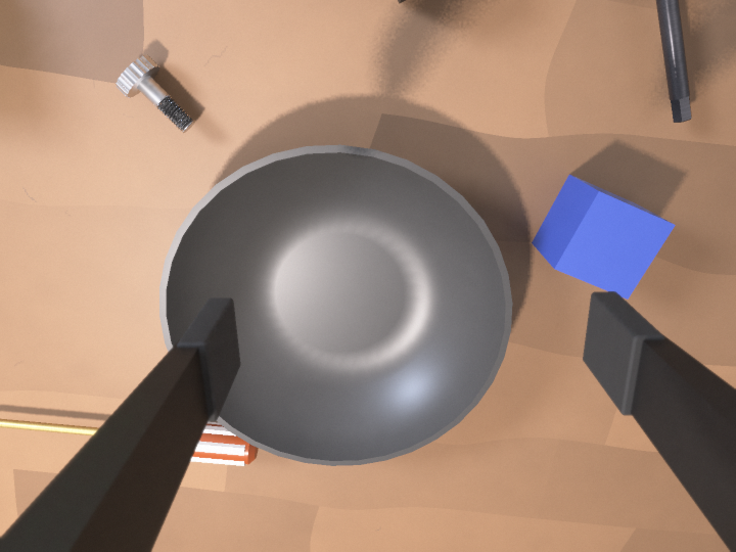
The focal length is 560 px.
- In this picture, how far from the camera is the bolt at pixel column 146, row 84? A rough figure will do.
- 24 cm
- Tell me how far it is between the block at pixel column 600, row 237 and the bolt at pixel column 146, row 84. A rough figure will do.
- 20 cm
- Is the bowl at pixel column 343, row 302 or is the block at pixel column 600, row 237 the farther one from the camera?
- the bowl
- Looking at this photo, what's the depth of pixel column 312, row 420? A rough figure will do.
- 29 cm
